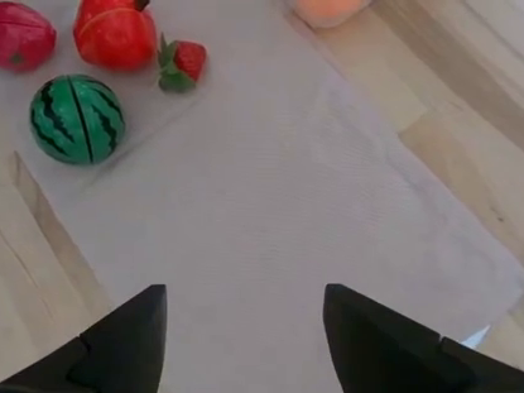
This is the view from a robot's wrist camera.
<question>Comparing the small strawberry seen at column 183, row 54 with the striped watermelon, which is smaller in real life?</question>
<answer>small strawberry</answer>
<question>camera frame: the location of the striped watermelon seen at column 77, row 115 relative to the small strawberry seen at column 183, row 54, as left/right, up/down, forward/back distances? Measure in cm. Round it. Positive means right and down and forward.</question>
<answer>-7, 5, -3</answer>
